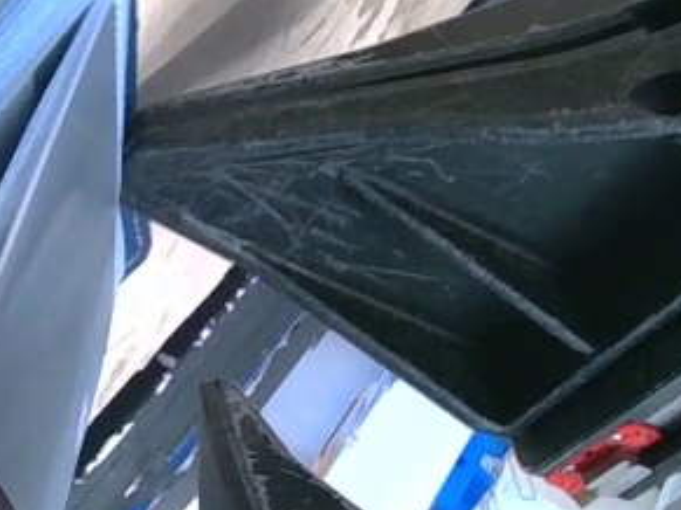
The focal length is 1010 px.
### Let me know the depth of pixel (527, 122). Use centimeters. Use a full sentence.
Seen from the camera, pixel (527, 122) lies at a depth of 14.7 cm.

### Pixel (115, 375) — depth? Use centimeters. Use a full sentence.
Pixel (115, 375) is at a depth of 24.0 cm.

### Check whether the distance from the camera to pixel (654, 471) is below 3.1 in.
no

